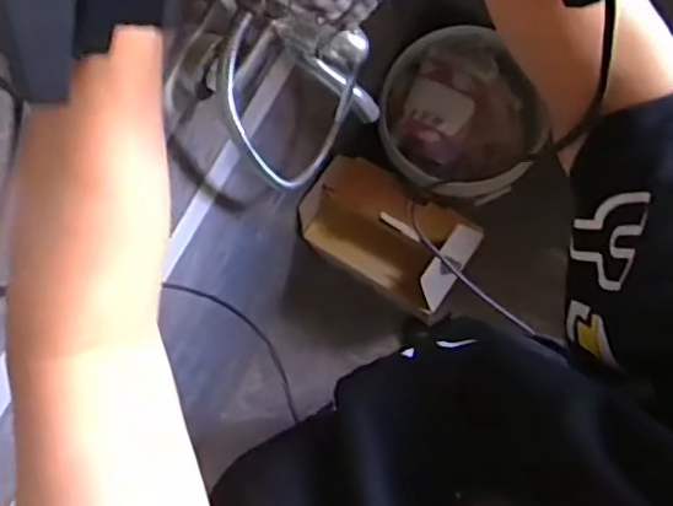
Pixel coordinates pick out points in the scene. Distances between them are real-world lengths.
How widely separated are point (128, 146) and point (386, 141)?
1.055 meters

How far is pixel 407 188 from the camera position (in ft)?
4.390

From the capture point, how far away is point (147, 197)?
33.0 centimetres

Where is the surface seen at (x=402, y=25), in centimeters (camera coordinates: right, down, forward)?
(12.5, -43.2, 131.1)

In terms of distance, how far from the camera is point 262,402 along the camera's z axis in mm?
1653

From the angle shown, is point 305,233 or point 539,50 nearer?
point 539,50

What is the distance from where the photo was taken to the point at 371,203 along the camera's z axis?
4.451 ft

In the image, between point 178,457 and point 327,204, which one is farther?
point 327,204

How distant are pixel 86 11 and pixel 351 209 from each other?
1111 mm

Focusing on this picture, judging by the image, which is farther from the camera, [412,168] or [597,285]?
[412,168]

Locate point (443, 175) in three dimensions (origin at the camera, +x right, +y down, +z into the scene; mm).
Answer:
(200, -145, 1288)

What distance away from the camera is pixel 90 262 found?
1.022 feet

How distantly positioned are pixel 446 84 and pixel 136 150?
1078 millimetres

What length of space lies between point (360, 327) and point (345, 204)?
379mm

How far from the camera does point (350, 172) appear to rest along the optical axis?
1.367 meters

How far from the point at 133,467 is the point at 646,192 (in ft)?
0.876

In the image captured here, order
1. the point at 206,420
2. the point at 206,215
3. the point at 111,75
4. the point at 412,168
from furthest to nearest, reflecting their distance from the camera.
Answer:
the point at 206,420
the point at 412,168
the point at 206,215
the point at 111,75

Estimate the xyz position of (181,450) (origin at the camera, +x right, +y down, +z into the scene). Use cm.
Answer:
(-7.5, 9.5, 33.5)

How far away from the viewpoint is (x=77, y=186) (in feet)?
0.986

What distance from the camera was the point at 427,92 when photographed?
4.275 ft

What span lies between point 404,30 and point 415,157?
24.3cm

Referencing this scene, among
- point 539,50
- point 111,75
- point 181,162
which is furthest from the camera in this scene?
point 181,162

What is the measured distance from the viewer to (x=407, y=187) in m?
1.337
